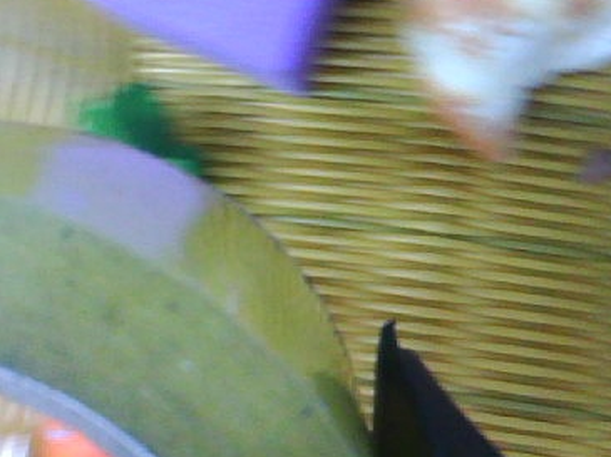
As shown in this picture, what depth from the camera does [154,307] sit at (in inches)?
3.03

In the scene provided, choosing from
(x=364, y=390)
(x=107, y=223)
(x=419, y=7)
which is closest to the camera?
(x=107, y=223)

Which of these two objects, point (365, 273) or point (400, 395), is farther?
point (365, 273)

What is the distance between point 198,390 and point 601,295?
0.702 feet

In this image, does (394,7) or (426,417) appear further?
(394,7)

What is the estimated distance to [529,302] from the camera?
10.47 inches

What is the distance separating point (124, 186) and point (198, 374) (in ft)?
0.084

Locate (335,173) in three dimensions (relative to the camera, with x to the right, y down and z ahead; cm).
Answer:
(1.0, -1.8, 27.2)

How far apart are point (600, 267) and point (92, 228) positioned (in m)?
0.220

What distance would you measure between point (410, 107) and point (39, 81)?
0.388ft

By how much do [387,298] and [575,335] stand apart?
0.195 ft

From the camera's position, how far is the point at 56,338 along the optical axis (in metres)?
0.075

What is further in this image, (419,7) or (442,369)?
(442,369)

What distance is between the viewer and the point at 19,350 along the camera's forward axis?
7.4 cm

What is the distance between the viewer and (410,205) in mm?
270

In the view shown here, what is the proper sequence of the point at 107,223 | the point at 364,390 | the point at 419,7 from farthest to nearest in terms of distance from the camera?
the point at 364,390 → the point at 419,7 → the point at 107,223

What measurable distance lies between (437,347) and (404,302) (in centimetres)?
1.8

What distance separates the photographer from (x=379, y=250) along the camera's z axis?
10.64 inches

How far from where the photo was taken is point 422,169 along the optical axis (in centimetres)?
27.1

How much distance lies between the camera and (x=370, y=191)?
0.890 ft

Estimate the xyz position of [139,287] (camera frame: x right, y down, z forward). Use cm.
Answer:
(-1.5, 0.5, 7.7)

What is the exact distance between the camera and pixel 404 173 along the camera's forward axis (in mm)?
271

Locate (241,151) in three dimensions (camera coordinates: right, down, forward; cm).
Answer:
(-2.1, -2.6, 27.3)
